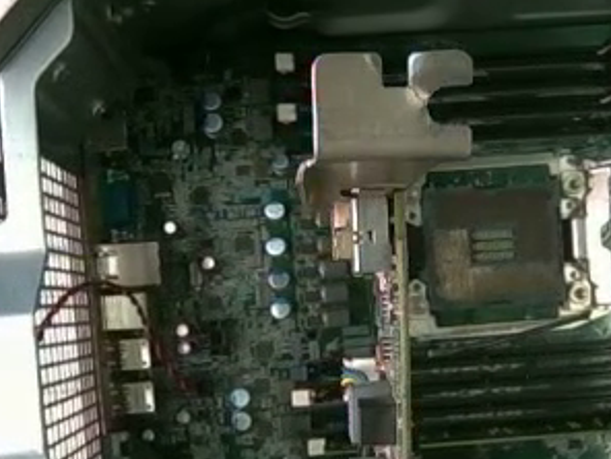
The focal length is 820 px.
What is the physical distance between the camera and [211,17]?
322mm

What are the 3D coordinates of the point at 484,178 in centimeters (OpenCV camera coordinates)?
(7.6, -2.1, 35.1)

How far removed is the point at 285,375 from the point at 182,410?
0.046m

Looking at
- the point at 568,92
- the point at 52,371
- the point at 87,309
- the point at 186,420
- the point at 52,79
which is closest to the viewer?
the point at 52,79

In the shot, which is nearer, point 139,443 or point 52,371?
point 52,371

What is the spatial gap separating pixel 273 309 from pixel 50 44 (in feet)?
0.504

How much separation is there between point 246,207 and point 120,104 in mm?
68

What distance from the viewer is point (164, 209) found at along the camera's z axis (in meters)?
0.350

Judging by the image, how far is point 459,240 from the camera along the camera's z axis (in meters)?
0.346

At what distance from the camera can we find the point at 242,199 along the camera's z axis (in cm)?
35.0

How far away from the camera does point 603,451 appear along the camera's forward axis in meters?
0.341

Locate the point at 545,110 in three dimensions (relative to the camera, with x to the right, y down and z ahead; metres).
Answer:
(0.102, -0.049, 0.351)

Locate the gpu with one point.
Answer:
(378, 400)

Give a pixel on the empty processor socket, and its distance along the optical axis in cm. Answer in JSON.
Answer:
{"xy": [490, 247], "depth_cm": 34.6}

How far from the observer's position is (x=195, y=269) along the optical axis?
345 millimetres

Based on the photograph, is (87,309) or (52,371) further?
(87,309)

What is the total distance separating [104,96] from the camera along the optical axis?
28.5cm

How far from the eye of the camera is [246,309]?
1.135 ft

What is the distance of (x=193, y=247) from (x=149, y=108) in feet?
0.200
